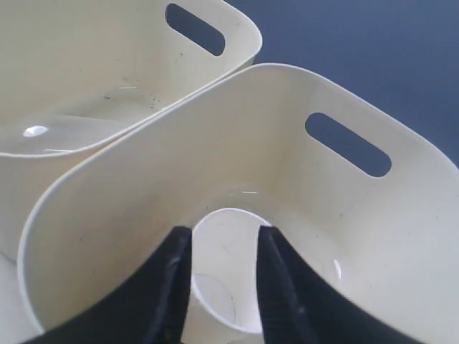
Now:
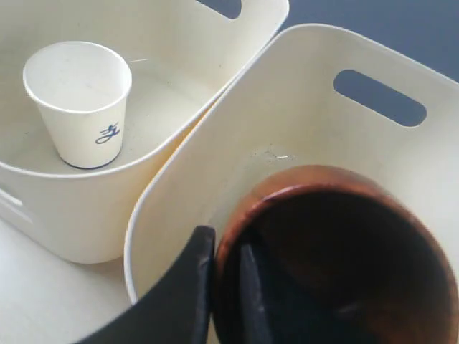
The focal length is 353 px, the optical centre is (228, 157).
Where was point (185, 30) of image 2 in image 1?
[313, 172]
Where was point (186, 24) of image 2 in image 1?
[316, 168]
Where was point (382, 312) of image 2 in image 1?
out of view
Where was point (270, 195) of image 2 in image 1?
moved
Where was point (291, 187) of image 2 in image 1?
moved
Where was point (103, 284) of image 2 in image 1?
out of view
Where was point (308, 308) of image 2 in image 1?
on the gripper
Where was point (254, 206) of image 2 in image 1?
moved
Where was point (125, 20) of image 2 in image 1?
[249, 154]
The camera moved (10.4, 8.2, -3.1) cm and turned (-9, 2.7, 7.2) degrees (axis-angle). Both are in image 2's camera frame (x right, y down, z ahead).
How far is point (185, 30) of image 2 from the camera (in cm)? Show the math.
Match in image 1: (313, 172)
Lens distortion: small
With the camera's turn undone = (313, 172) rotated by (9, -2.7, -7.2) degrees = (294, 107)
Shift in x = 294 − 185 = 109 px
Pixels from centre = 294 − 228 = 66 px
Depth = (focal length × move right − pixels from centre × move ahead) / shift = (353 × 10.4 − 66 × (-3.1)) / 109 = (3671.2 − (-204.6)) / 109 = 3875.8 / 109 = 35.6 cm
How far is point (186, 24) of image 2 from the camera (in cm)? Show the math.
Match in image 1: (316, 168)
Lens distortion: small
With the camera's turn undone = (316, 168) rotated by (9, -2.7, -7.2) degrees = (297, 103)
Shift in x = 297 − 186 = 111 px
Pixels from centre = 297 − 228 = 69 px
Depth = (focal length × move right − pixels from centre × move ahead) / shift = (353 × 10.4 − 69 × (-3.1)) / 111 = (3671.2 − (-213.9)) / 111 = 3885.1 / 111 = 35.0 cm
